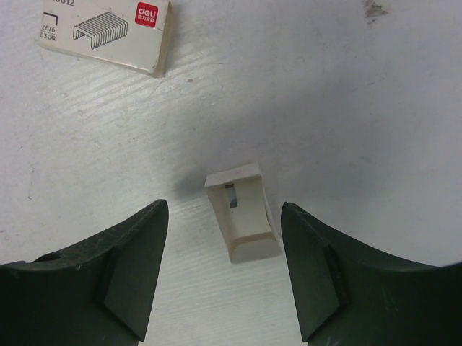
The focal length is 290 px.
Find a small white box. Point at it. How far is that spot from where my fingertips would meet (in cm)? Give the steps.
Where the fingertips would meet: pixel (223, 207), depth ~ 14.9 cm
Small white box: pixel (234, 190), depth ~ 15.9 cm
Ahead = object depth - fingertip depth = 15.9 - 14.9 = 1.0 cm
Right of the fingertips ~ 0.6 cm
Down from the fingertips ~ -0.8 cm
Straight-line distance = sqrt(ahead**2 + right**2 + down**2) = sqrt(1.0**2 + 0.6**2 + (-0.8)**2) = 1.4 cm
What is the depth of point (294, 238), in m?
0.122
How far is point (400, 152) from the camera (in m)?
0.151
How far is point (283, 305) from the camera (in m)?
0.192
